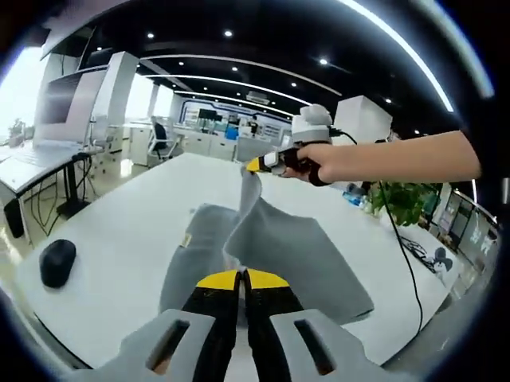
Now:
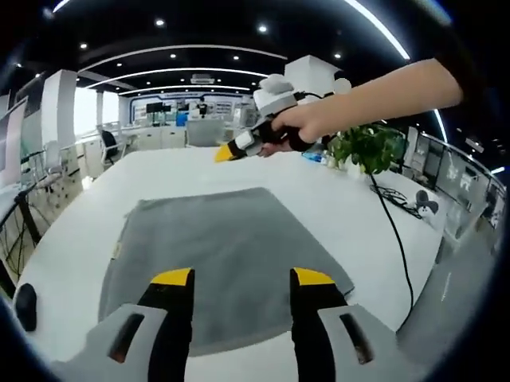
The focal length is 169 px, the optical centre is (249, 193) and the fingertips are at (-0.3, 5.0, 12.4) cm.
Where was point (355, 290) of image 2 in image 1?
[374, 310]
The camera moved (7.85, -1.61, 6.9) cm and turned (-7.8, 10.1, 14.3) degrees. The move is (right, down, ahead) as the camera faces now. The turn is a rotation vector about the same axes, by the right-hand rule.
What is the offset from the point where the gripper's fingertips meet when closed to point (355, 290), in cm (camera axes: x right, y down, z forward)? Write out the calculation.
In image 1: (374, 310)
Lens distortion: too large to triangulate
Estimated depth ≈ 19.5 cm
Right of the camera ≈ 16.9 cm
Down from the camera ≈ 15.2 cm
From the fingertips = (right, down, depth) - fingertips = (16.9, 15.2, 19.5) - (-0.3, 5.0, 12.4) = (17.2, 10.2, 7.1) cm
Would closing now pinch that exact spot? no
